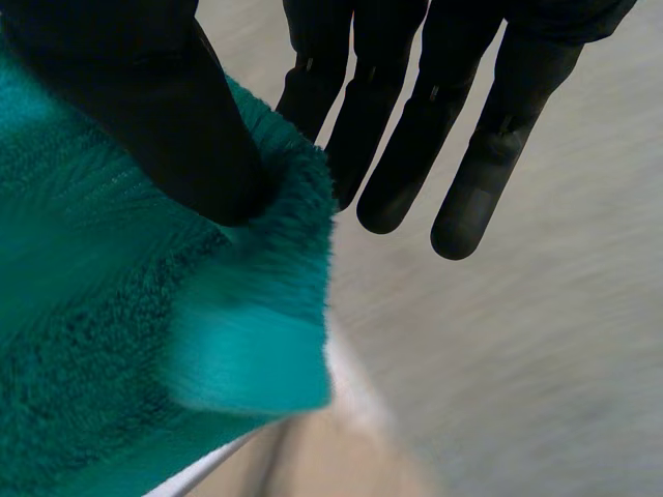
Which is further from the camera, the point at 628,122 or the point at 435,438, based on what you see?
the point at 435,438

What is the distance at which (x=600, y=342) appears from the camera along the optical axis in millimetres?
525

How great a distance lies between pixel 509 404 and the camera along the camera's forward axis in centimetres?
57.3

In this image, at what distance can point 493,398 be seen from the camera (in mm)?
578

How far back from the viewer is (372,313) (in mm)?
610

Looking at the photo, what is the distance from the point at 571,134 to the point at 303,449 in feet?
1.560

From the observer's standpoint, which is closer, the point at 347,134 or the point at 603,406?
the point at 347,134

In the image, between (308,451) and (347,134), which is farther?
(308,451)

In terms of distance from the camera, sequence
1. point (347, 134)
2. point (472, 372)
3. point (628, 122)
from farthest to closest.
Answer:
point (472, 372)
point (628, 122)
point (347, 134)

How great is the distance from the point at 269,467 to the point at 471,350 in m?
0.393

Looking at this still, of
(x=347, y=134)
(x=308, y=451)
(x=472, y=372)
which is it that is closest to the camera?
(x=347, y=134)

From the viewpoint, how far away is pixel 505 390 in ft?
1.875

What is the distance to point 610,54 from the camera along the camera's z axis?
47.3 cm

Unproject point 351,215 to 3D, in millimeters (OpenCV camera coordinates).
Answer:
(35, -42, 594)

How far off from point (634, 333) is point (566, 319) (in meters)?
0.080

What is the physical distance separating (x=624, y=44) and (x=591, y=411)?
0.462m

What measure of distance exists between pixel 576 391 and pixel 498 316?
142mm

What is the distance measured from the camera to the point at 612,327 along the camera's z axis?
0.518m

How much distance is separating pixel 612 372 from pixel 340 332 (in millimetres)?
367

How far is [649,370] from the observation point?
1.688ft

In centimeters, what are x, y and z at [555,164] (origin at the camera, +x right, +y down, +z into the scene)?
(28.6, -10.2, 50.9)

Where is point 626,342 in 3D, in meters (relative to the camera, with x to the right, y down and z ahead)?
(0.381, 0.124, 0.516)

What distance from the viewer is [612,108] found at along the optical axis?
0.481 metres
